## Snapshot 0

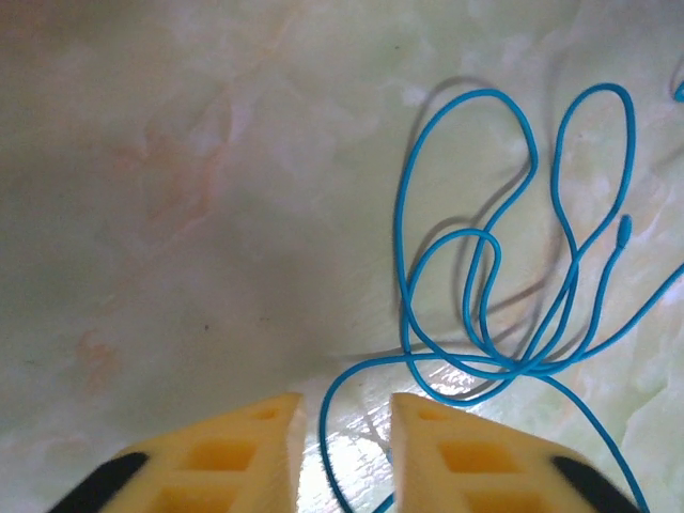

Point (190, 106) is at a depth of 10.3 cm.
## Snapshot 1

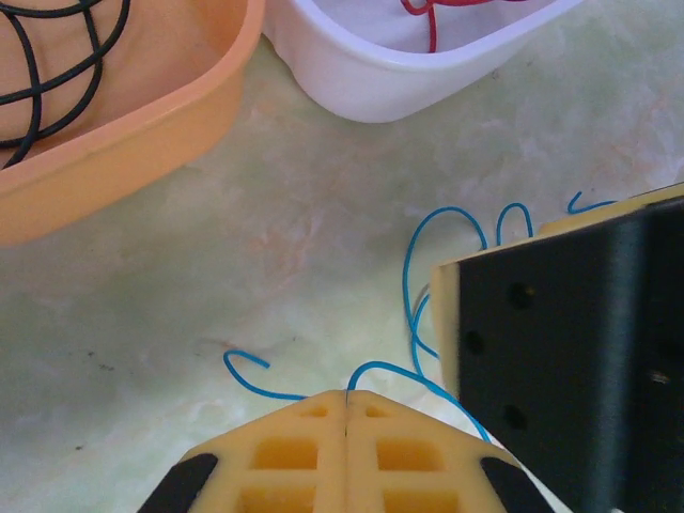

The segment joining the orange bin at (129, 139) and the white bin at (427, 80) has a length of 11.5 cm.
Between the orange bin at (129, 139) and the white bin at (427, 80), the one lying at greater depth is the white bin.
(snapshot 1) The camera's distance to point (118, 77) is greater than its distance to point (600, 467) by 11.4 cm.
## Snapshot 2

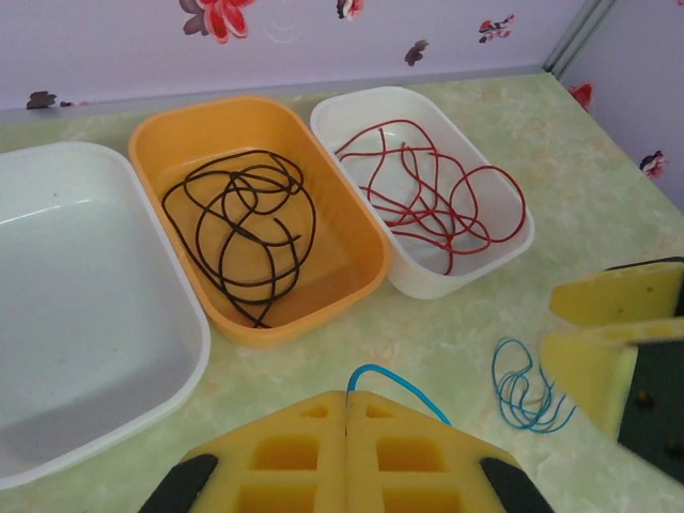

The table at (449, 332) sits 40.7 cm from the camera.
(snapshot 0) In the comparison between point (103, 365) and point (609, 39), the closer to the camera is point (103, 365).
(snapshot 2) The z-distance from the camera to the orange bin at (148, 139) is 38.2 cm.
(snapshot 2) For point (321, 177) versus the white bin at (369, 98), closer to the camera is point (321, 177).
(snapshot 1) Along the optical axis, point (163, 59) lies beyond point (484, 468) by 13.4 cm.
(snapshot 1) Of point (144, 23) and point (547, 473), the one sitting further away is point (144, 23).
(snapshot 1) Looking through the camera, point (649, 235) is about 6.6 cm away.
